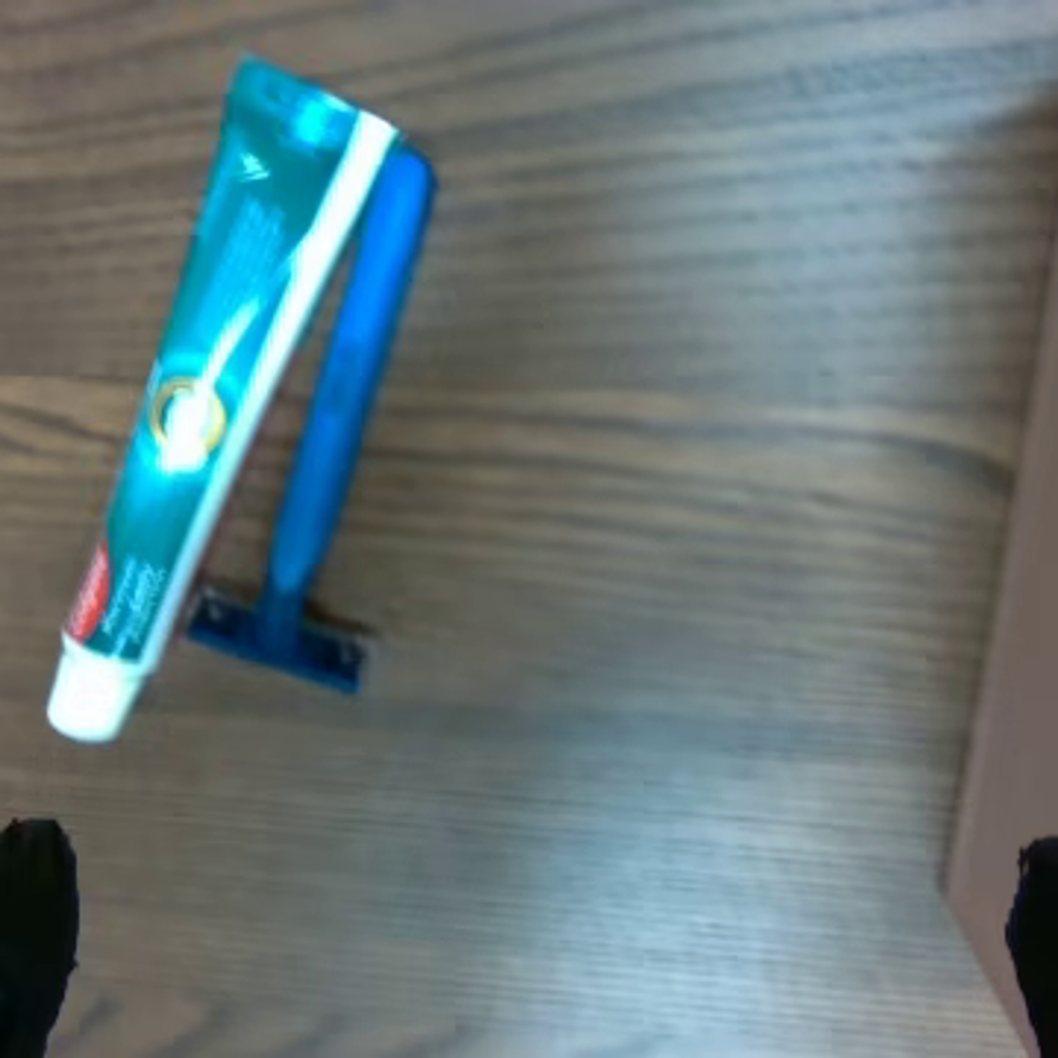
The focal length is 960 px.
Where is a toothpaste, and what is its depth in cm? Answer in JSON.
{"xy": [304, 145], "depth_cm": 18.4}
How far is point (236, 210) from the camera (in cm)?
18.5
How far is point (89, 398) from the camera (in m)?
0.208
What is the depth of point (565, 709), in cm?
22.1
